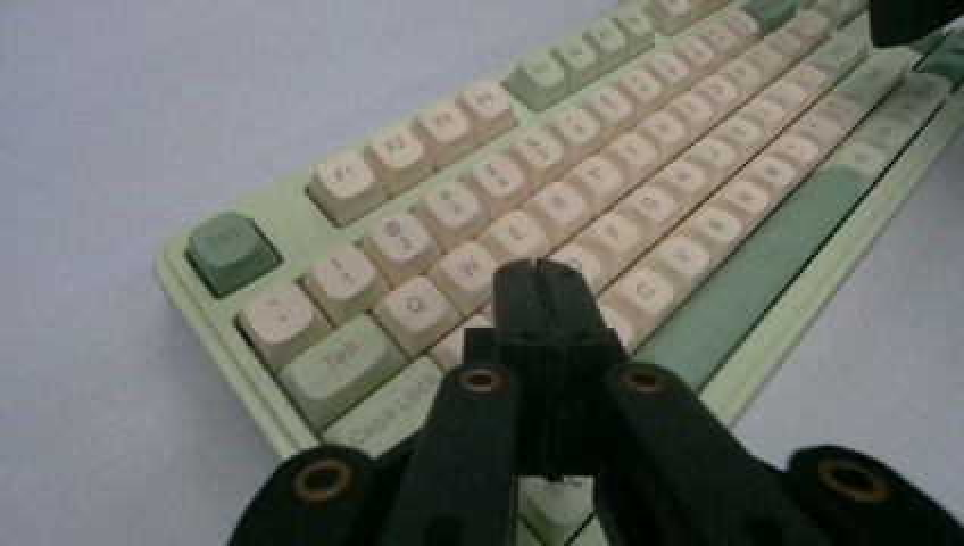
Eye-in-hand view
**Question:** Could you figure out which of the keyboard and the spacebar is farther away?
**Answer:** the keyboard

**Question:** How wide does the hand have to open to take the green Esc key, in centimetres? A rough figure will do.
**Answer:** 2cm

